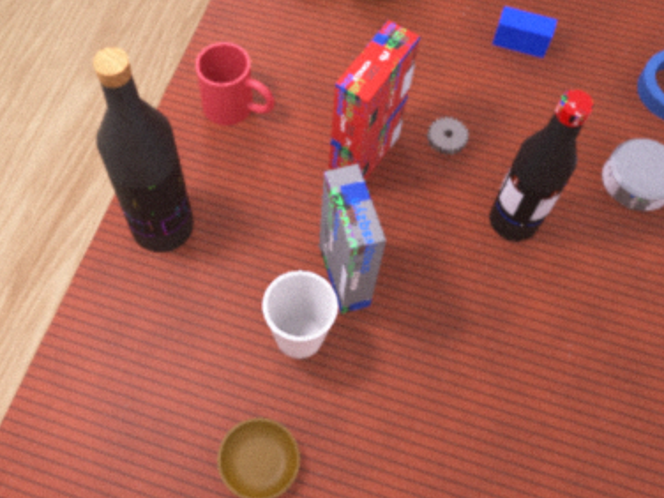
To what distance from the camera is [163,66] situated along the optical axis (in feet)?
6.993

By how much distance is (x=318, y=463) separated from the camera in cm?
82.2

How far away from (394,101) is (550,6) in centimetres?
36.1

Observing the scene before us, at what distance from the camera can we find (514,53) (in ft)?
3.511

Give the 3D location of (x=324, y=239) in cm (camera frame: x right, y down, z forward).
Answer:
(-0.9, -1.1, 88.2)

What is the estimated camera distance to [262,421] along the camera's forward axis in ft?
2.697

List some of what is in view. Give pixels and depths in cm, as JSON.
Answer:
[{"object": "can", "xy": [643, 173], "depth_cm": 95.4}, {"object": "bowl", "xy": [258, 460], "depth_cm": 81.6}]

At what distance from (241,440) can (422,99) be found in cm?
49.4

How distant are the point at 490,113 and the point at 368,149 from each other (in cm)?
21.2

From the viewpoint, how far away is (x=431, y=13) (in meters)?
1.095

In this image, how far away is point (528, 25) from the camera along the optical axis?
1037 mm

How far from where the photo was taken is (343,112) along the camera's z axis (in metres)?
0.837

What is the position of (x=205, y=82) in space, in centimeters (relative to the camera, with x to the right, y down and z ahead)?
(-15.0, -19.8, 93.0)

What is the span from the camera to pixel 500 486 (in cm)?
82.2
